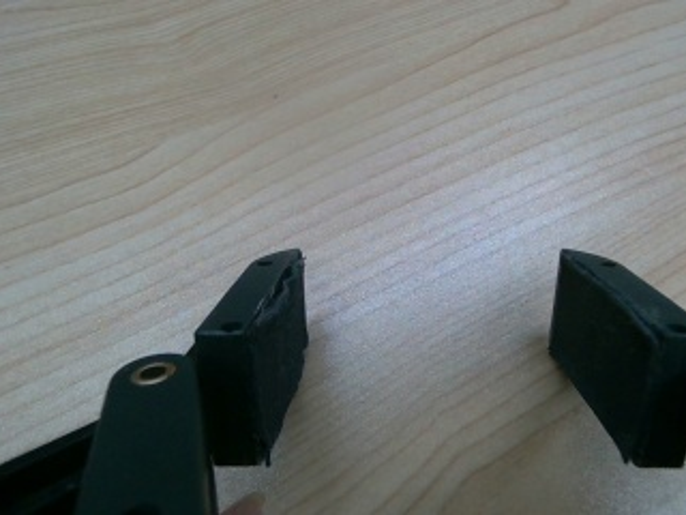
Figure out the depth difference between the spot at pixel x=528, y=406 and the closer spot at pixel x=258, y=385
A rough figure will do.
28 mm
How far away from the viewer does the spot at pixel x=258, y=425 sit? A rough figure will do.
71 mm
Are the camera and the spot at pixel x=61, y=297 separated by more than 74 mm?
yes
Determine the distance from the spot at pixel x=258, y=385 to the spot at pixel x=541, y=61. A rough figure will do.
145 mm
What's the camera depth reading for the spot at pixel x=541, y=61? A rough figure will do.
154 mm
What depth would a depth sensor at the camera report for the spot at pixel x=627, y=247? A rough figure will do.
115 mm
